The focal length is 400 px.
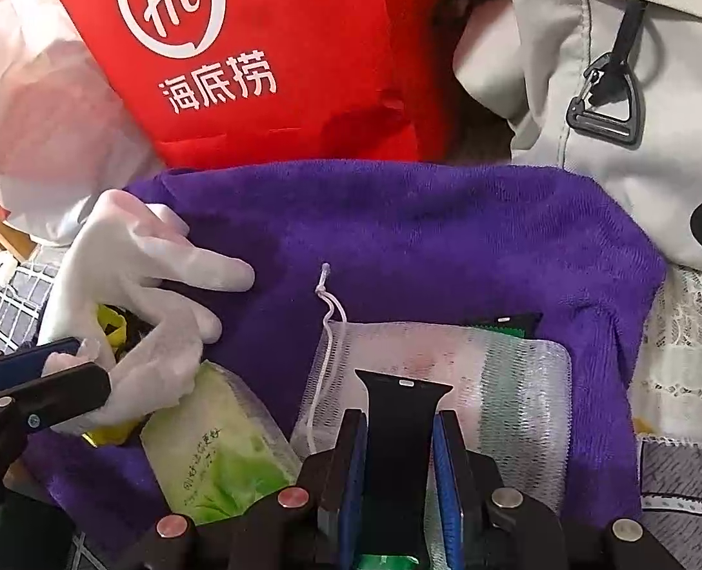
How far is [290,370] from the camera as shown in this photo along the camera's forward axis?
0.179 m

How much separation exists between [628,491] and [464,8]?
0.822ft

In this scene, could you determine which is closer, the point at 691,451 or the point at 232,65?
the point at 691,451

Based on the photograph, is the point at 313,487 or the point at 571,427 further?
the point at 571,427

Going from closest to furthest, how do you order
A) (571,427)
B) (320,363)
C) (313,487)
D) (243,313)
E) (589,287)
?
(313,487)
(571,427)
(589,287)
(320,363)
(243,313)

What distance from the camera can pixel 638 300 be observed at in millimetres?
116

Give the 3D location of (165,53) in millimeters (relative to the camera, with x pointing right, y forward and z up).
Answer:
(-115, 192, 141)

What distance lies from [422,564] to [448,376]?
0.221 feet

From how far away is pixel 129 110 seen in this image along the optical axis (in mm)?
257

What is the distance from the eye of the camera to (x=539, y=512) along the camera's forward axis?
65 mm

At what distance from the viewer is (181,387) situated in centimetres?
14.7

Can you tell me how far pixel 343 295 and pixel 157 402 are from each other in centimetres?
10.0

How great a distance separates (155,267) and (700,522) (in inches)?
10.46

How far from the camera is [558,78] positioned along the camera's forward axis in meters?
0.140

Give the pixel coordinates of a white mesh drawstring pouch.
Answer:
(494, 366)

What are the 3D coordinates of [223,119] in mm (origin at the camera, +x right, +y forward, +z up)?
(-81, 225, 103)

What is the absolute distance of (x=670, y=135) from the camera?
0.361 ft

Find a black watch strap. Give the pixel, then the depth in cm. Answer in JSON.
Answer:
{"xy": [400, 417], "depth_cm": 12.4}

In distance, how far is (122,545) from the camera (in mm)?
121
